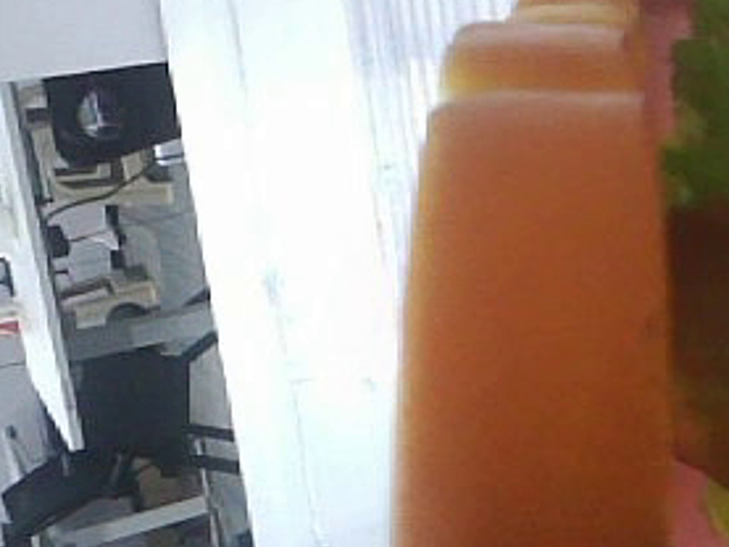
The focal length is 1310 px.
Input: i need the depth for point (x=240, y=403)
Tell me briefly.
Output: Depth: 71.5 cm.
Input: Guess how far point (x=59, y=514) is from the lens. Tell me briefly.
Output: Close to 319.2 cm.
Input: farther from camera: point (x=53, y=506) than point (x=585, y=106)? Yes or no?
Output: Yes.
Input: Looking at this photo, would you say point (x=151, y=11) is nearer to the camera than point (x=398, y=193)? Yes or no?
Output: No.
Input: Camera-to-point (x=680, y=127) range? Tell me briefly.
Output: Its depth is about 19.9 cm.
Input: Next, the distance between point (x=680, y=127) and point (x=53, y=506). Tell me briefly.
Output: 312.0 cm or so.
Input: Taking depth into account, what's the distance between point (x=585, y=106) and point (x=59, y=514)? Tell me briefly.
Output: About 323.7 cm.
